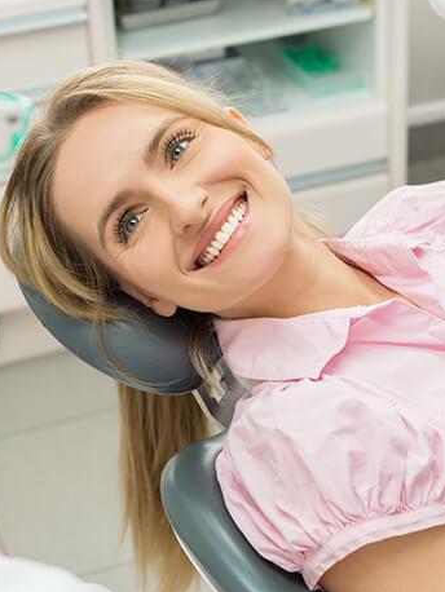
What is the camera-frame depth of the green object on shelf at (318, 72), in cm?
295.5
